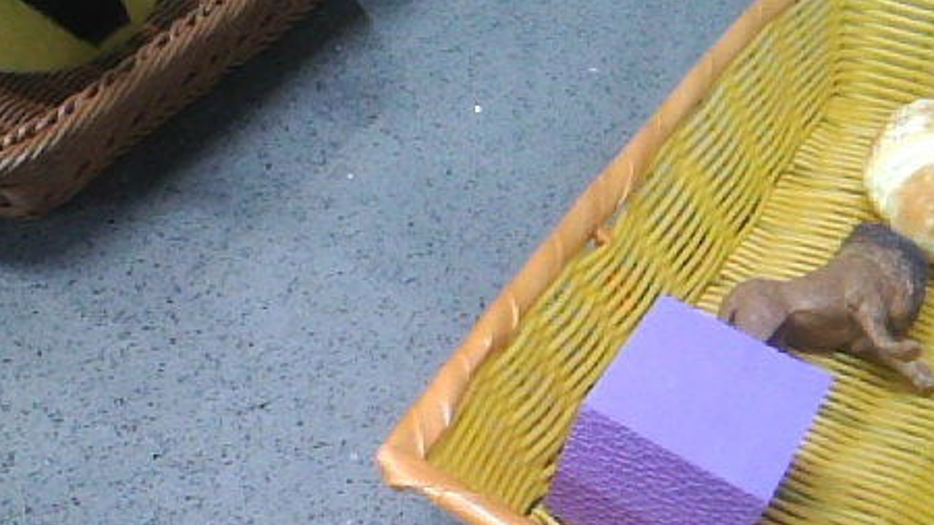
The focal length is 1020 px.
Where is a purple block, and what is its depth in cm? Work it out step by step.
Position in the image: (692, 428)
Edges: (590, 395), (772, 490)
Apparent size = √((772 − 590)² + (490 − 395)²) = 205 px
Physical size ≈ 5.8 cm
Distance = focal length × physical size / apparent size = 1020 × 5.8 / 205 = 28.9 cm
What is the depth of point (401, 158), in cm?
51.0
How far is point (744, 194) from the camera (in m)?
0.454
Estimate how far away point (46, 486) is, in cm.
38.6
